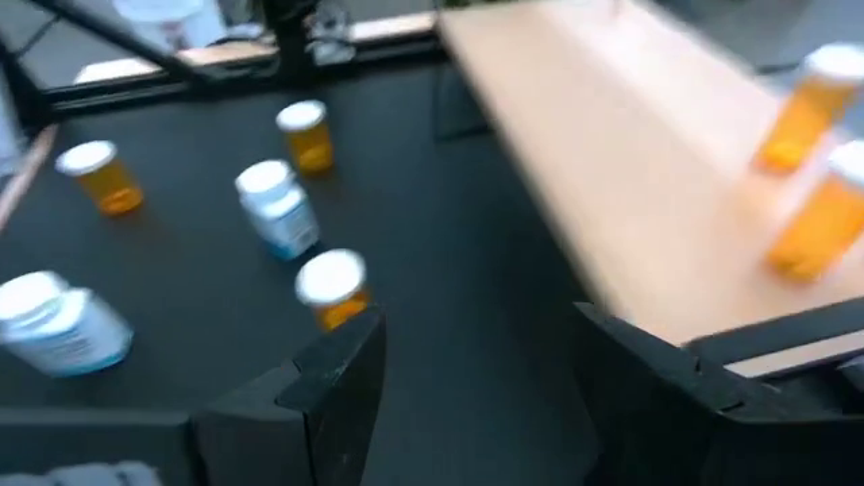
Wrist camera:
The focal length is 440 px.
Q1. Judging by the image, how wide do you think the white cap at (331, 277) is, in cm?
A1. Around 5.0 cm

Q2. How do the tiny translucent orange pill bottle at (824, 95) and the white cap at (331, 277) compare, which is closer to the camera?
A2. The tiny translucent orange pill bottle

